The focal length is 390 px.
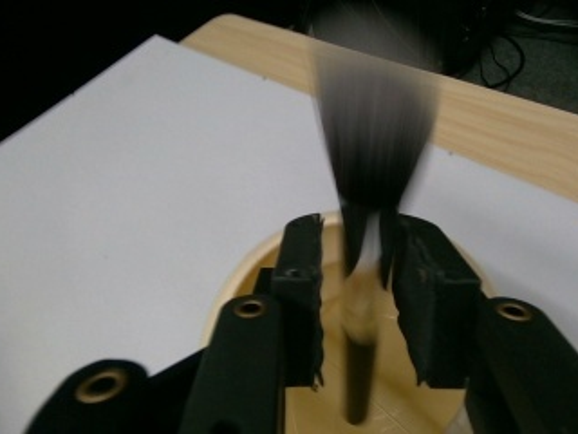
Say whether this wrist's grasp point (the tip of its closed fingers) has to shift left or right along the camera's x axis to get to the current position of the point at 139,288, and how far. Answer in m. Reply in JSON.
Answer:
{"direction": "left", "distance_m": 0.119}

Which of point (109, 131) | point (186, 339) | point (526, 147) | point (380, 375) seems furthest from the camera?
point (109, 131)

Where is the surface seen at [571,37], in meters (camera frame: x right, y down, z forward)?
(0.969, -0.617, 1.264)

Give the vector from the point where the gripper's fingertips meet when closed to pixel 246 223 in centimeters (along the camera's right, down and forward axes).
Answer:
(-4.7, -0.2, 17.2)

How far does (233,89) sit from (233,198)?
0.14 metres

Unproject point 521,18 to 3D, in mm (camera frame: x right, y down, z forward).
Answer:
(839, -716, 1347)

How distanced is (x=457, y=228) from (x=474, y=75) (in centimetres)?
129.1

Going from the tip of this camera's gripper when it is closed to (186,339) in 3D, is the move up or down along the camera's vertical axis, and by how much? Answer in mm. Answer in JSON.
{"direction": "down", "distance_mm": 67}

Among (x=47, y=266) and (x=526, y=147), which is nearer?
(x=526, y=147)

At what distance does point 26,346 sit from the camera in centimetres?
27.6

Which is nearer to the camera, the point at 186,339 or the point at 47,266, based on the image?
the point at 186,339

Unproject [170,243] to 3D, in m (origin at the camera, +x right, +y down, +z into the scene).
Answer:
(-0.085, 0.019, 0.293)

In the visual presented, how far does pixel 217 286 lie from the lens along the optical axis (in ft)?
0.85

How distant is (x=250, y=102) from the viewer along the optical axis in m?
0.37

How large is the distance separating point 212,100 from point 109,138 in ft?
0.35

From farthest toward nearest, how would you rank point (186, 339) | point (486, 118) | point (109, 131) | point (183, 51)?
point (183, 51) → point (109, 131) → point (486, 118) → point (186, 339)

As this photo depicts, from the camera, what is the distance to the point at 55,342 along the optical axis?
27.1 cm

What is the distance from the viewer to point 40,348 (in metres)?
0.27

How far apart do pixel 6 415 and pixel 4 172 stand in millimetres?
251

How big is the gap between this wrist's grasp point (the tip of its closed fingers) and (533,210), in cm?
17.4

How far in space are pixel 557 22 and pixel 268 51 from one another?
1.35 m

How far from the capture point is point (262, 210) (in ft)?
0.94

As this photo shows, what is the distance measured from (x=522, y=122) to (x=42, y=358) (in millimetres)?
382

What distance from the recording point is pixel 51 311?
0.29 m

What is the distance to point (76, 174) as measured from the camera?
374 millimetres

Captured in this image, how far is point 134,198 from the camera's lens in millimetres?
333
